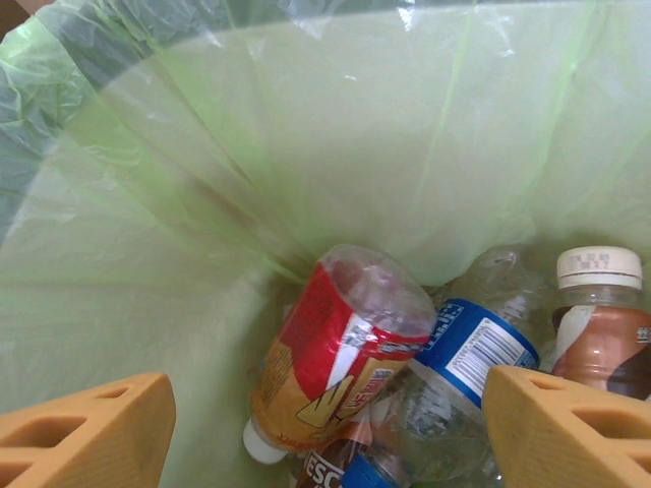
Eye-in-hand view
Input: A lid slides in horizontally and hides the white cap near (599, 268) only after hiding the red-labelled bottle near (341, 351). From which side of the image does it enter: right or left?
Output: left
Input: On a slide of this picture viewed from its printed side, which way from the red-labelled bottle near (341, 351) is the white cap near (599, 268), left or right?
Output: right
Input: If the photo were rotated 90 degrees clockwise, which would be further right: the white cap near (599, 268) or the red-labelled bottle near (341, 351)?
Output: the white cap
